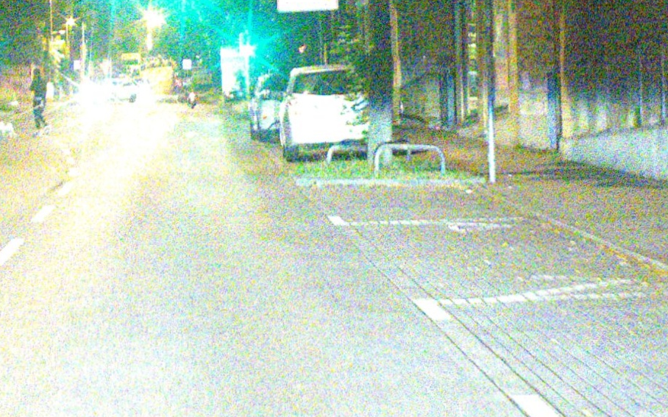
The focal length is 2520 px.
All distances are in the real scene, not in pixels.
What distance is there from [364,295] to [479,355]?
132 inches

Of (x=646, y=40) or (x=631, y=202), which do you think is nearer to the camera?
(x=631, y=202)

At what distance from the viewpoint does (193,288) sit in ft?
56.9

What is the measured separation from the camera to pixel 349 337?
14.3m

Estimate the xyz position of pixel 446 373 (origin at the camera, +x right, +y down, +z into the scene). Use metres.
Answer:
(0.56, 0.81, 12.65)

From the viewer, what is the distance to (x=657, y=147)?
31.5 metres

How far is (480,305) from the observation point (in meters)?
16.2

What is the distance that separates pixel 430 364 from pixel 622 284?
456 cm

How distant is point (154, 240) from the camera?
2201 cm

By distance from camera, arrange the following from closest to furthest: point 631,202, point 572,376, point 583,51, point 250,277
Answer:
point 572,376 < point 250,277 < point 631,202 < point 583,51

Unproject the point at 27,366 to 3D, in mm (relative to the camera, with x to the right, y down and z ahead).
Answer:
(-1550, 796, 12750)

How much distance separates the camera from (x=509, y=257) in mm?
19881

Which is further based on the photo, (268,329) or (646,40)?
(646,40)

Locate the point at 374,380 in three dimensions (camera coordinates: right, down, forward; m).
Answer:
(0.20, 0.84, 12.41)

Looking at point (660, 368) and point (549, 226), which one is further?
point (549, 226)

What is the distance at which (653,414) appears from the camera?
11216 millimetres

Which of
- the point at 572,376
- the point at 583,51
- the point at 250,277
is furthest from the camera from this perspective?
the point at 583,51

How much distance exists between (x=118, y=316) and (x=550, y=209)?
10797 millimetres

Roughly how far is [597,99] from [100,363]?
2424cm

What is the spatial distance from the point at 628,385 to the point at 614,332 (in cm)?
217

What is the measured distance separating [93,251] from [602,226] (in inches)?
185

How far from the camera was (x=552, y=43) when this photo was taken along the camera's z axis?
4273cm

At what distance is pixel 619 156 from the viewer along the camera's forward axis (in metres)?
34.5
